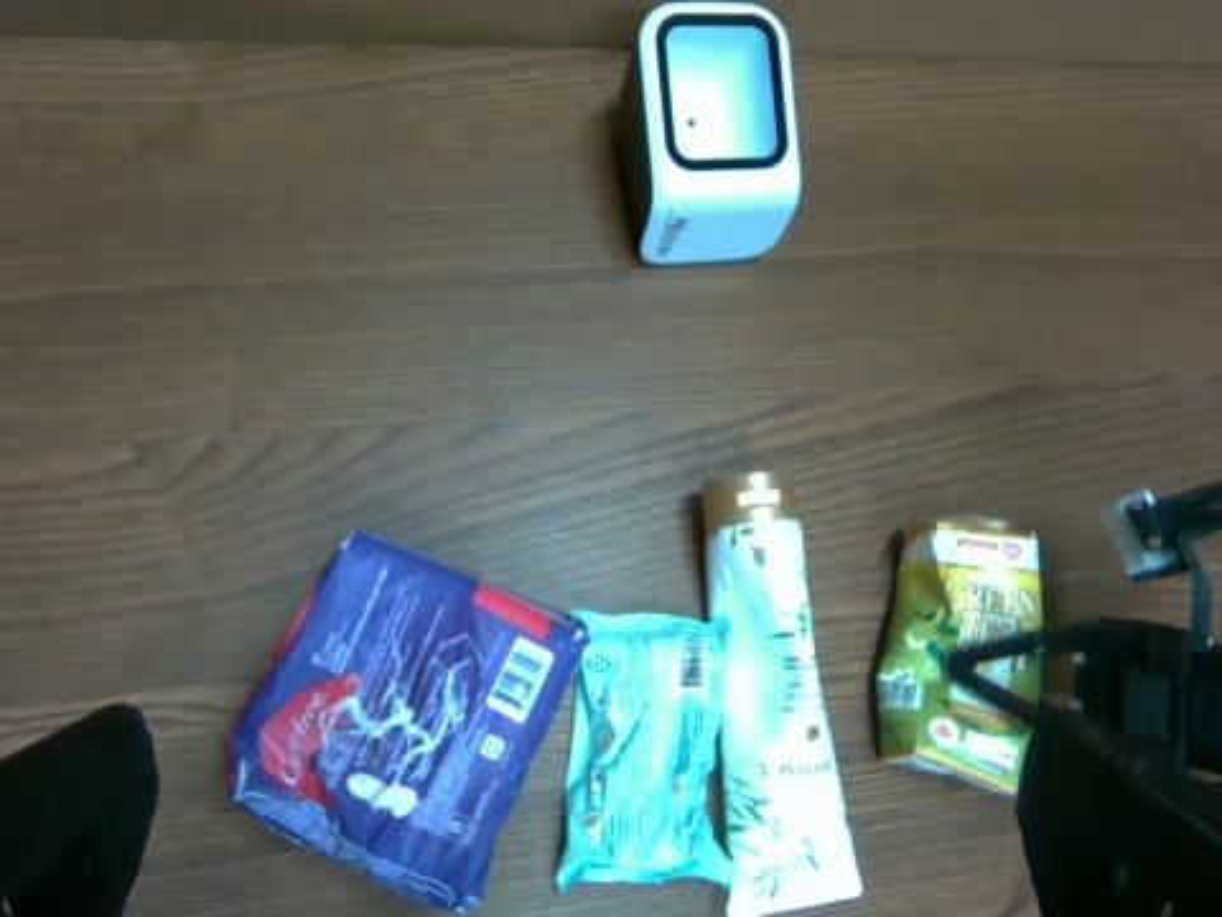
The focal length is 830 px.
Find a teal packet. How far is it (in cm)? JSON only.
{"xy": [640, 839], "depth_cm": 37.8}
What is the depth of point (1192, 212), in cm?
59.7
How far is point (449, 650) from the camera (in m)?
0.356
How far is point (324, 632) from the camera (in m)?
0.352
